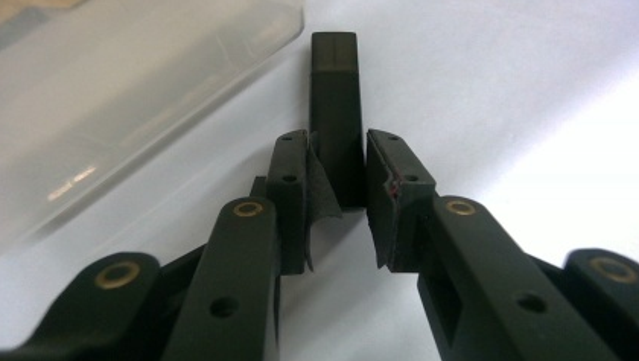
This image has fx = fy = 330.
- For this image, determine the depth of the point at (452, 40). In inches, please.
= 5.0
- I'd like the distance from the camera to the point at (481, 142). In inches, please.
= 4.7
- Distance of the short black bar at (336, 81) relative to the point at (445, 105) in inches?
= 1.7
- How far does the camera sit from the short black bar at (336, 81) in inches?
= 4.1
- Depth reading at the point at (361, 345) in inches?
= 4.2
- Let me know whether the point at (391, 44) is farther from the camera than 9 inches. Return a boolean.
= false
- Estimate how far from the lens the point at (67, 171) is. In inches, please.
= 4.5
